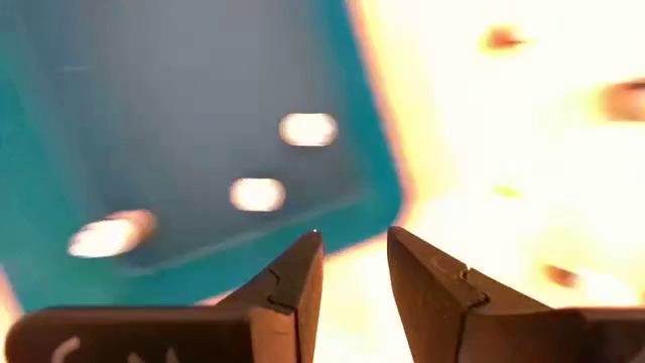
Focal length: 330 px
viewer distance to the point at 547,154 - 24.3 cm.
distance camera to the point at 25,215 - 19.0 cm.
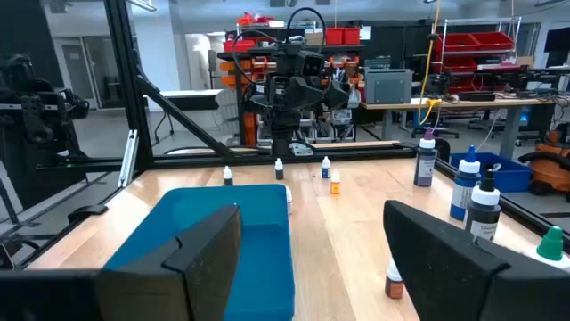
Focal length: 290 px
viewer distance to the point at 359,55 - 223.2 cm.
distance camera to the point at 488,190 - 34.3 cm.
